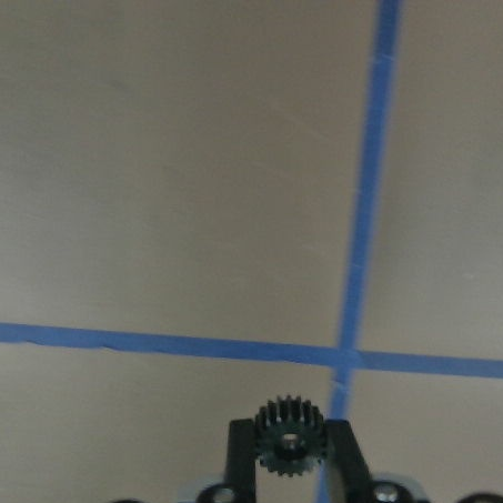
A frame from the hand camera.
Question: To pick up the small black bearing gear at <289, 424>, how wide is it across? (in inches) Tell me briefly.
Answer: Around 0.8 in across.

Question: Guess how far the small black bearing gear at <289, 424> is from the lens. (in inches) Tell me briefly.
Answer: 5.7 in from the camera.

